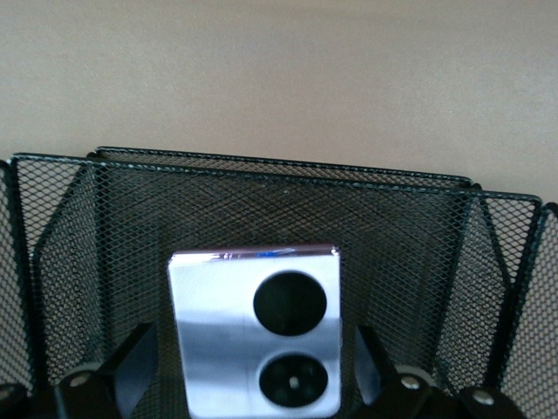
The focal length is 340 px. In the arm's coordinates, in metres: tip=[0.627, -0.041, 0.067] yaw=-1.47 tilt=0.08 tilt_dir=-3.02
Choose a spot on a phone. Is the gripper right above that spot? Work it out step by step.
Phone: pixel (258, 337)
Going straight down, the gripper lands at: (258, 333)
Error right in the image ≈ 0.001 m
Error up in the image ≈ 0.014 m
Image right, in the arm's axes = (cos(yaw), sin(yaw)) = (cos(-1.47), sin(-1.47)) = (0.101, -0.995)
Image up, in the arm's axes = (-sin(yaw), cos(yaw)) = (0.995, 0.101)
Move = error right * image right + error up * image up = 0.001 * (0.101, -0.995) + 0.014 * (0.995, 0.101) = (0.014, 0.000) m
Target = tip + move = (0.627, -0.041) + (0.014, 0.000) = (0.641, -0.041) m
Length of the move = sqrt(0.014^2 + 0.000^2) = 0.014 m
Lined up (within 0.02 m)? 0.014 < 0.02, so yes
